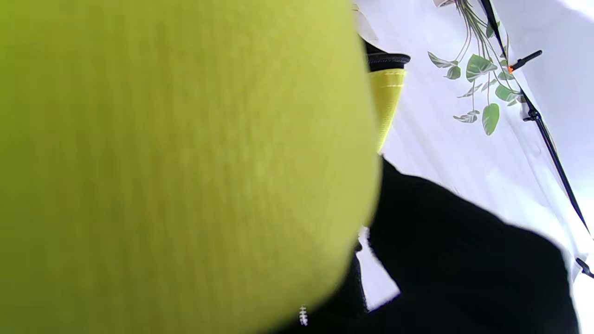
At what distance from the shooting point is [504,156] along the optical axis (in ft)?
2.489

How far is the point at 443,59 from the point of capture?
2.461ft

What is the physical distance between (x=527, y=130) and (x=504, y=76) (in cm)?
19.1

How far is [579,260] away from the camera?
2.568 ft

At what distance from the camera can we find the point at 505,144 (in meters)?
0.771

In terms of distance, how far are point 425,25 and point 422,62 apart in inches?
5.10

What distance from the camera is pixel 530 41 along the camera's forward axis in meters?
0.759

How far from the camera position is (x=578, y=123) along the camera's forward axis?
2.484ft

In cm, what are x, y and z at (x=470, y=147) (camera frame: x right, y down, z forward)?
(52.5, -5.3, 71.5)

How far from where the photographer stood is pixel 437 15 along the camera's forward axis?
2.498 feet

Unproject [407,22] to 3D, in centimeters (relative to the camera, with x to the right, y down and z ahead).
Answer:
(35.0, -41.4, 72.6)

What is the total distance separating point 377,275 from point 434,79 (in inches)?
22.32

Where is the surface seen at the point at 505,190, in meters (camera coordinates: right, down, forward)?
(0.637, 0.070, 0.728)

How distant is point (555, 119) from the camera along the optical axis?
797 mm

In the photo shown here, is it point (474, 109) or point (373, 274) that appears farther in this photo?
point (474, 109)

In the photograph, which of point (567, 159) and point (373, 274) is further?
point (567, 159)

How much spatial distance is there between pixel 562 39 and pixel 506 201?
488 mm

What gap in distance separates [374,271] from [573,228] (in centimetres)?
81.1

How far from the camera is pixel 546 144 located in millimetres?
828

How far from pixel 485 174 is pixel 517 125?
9.80 inches

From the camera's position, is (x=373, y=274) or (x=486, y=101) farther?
(x=486, y=101)
